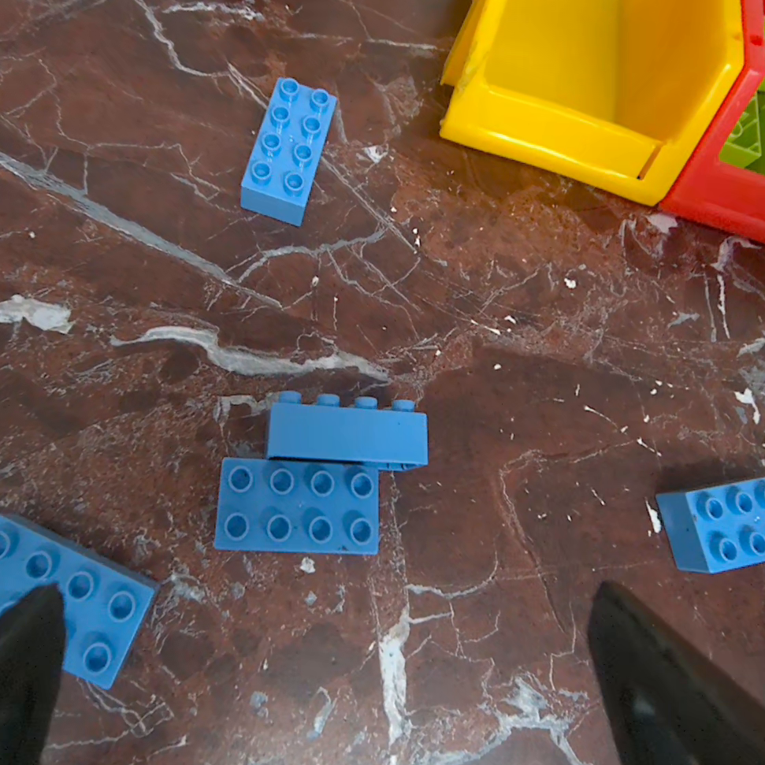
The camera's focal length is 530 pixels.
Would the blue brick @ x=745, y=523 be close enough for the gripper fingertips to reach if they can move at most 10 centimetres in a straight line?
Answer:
no
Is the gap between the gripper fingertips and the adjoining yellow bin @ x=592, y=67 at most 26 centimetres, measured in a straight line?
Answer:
no
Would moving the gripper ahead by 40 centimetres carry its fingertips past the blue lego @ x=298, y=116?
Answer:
yes
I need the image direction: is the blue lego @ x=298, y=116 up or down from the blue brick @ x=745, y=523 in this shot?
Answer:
up
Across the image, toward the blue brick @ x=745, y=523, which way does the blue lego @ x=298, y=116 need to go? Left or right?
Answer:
right
